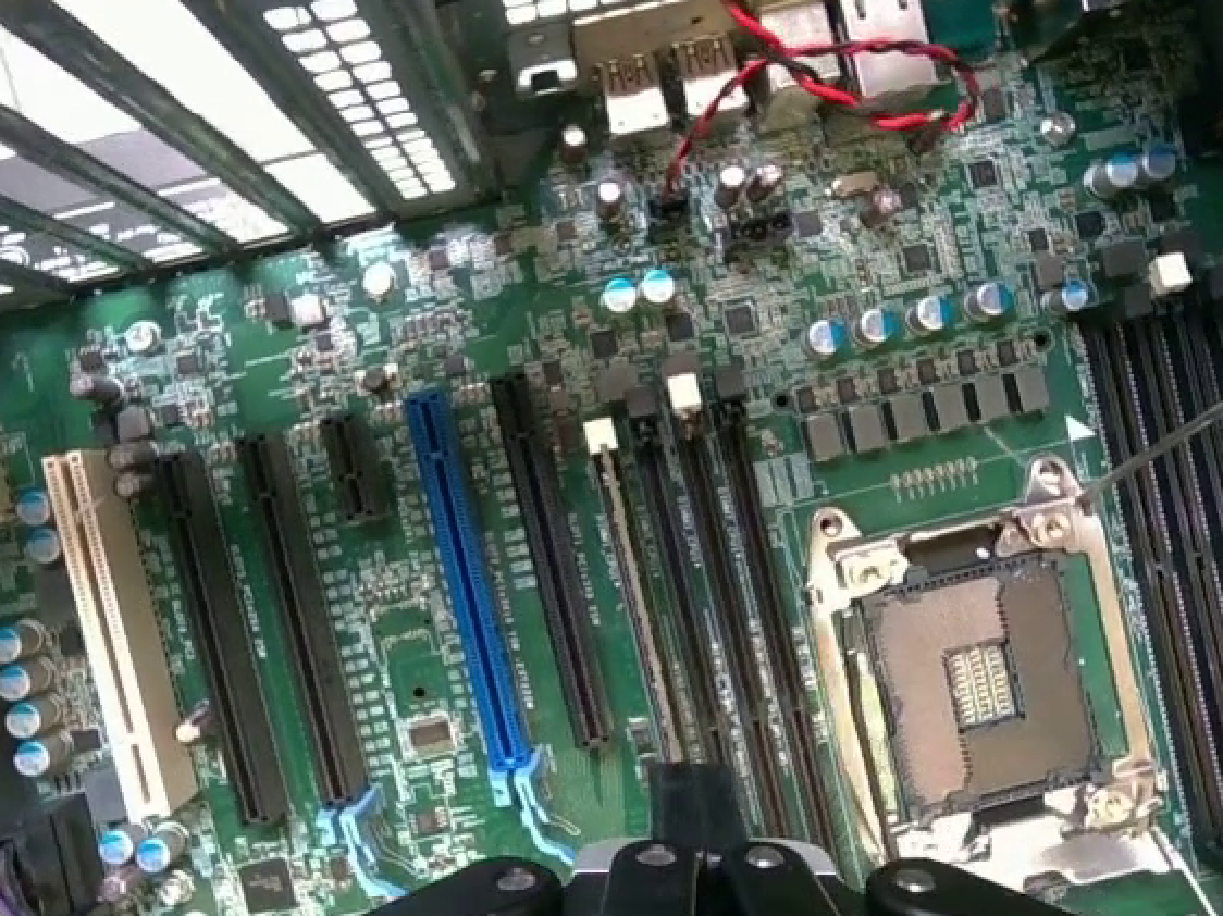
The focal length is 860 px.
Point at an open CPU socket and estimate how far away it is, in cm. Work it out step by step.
Position in the image: (976, 679)
Opposite edges: (834, 725), (1133, 657)
Size in pixels = √((1133 - 834)² + (725 - 657)²) = 307 px
Physical size ≈ 7.7 cm
Depth = focal length × physical size / size in pixels = 860 × 7.7 / 307 = 21.6 cm
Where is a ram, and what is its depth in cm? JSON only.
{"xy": [629, 592], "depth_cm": 20.9}
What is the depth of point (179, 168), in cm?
15.6
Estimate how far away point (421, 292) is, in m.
0.209
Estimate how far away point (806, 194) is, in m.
0.210
